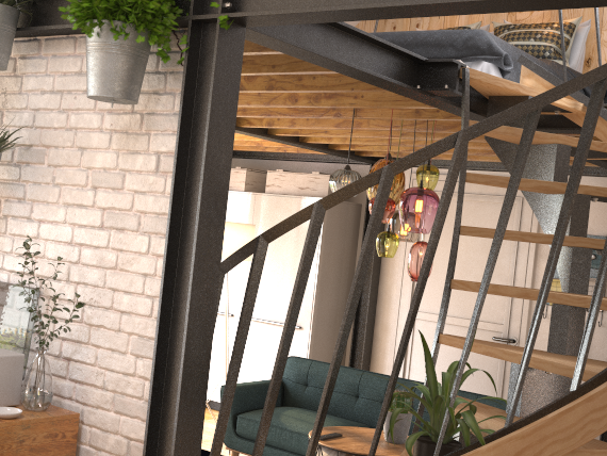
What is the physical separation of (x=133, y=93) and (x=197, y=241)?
553mm

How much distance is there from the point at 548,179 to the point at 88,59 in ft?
7.08

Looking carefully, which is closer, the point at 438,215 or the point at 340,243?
the point at 438,215

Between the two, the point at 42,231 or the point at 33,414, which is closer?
the point at 33,414

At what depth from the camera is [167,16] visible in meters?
3.13

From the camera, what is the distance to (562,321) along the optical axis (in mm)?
3602

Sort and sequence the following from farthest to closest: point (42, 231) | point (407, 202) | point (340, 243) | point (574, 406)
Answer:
1. point (340, 243)
2. point (407, 202)
3. point (42, 231)
4. point (574, 406)

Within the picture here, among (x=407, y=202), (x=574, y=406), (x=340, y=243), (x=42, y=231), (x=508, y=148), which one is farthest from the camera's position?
(x=340, y=243)

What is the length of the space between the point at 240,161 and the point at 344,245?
5.37 ft

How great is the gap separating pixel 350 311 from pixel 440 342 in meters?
1.00

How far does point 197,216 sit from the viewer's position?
302 cm

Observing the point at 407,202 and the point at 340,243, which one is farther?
the point at 340,243

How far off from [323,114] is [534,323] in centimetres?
280

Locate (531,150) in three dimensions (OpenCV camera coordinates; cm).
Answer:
(105, -35, 435)

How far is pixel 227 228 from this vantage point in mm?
6938

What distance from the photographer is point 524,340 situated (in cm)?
739

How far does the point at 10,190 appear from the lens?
12.3ft

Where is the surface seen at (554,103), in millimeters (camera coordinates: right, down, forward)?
(1206, -596, 4555)

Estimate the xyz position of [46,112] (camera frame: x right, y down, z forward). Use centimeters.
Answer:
(-100, -45, 365)

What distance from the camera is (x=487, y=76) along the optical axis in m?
4.17

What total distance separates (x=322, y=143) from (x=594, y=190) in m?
3.32

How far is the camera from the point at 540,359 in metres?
3.37

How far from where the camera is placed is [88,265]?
3.45m
